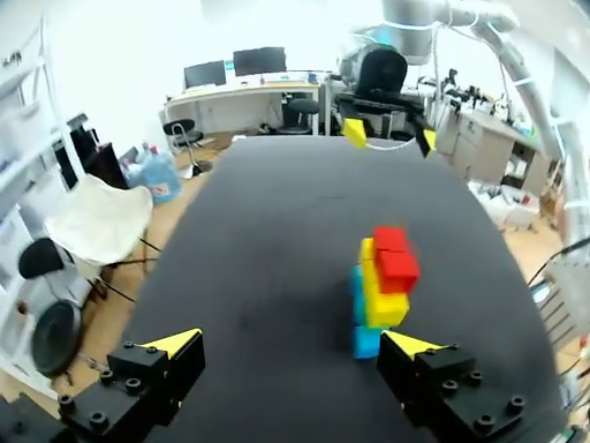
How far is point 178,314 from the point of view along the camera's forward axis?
11.42 inches

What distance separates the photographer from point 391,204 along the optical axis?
0.468 meters

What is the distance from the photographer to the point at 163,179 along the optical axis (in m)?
1.820

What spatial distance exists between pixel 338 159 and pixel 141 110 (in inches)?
99.92

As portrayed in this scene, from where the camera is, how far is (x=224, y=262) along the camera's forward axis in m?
0.364

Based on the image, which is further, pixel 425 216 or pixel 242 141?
pixel 242 141

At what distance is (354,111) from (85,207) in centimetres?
140.9

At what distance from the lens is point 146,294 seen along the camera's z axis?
314 mm

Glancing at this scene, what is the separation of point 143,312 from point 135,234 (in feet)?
3.208

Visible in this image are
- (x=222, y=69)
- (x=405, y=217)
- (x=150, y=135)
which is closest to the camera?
(x=405, y=217)

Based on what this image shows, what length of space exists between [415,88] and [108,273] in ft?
10.808

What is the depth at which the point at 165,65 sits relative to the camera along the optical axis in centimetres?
228.7

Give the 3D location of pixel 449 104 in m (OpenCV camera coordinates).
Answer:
(1.485, -1.170, 1.798)

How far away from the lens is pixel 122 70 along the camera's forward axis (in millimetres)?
1663

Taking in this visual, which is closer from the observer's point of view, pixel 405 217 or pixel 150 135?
pixel 405 217

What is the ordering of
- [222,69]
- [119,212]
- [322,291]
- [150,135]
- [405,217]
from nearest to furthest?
[322,291], [405,217], [119,212], [150,135], [222,69]

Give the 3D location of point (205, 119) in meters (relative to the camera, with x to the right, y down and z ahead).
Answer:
(-1.286, -1.520, 3.171)

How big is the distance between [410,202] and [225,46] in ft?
10.745

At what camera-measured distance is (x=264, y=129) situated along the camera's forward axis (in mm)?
3076

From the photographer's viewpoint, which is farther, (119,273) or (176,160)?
(176,160)

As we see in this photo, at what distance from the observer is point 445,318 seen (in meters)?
0.266

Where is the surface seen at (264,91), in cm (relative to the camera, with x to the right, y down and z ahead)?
(-29.7, -131.4, 218.8)

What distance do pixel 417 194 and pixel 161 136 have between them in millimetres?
2895
